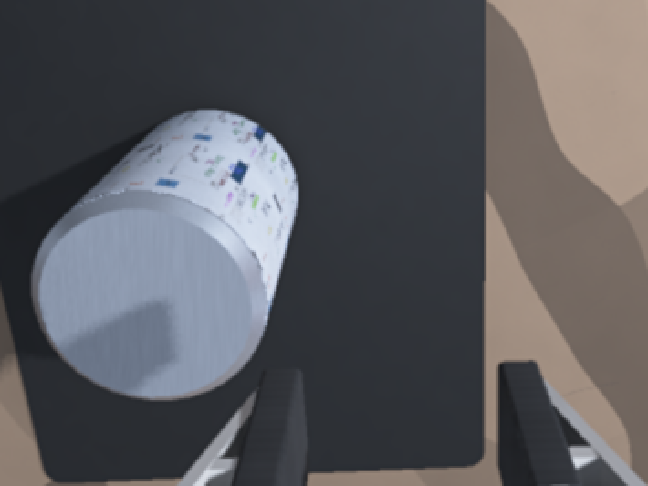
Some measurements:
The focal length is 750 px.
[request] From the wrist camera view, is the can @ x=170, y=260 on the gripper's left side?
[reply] yes
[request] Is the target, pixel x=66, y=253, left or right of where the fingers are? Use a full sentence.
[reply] To center on pixel x=66, y=253, the arm must translate left.
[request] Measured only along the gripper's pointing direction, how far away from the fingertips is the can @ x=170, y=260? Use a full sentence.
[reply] The forward distance from the fingertips along the gripper's axis to the can @ x=170, y=260 is 4.3 in.
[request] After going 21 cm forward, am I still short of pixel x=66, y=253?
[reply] no
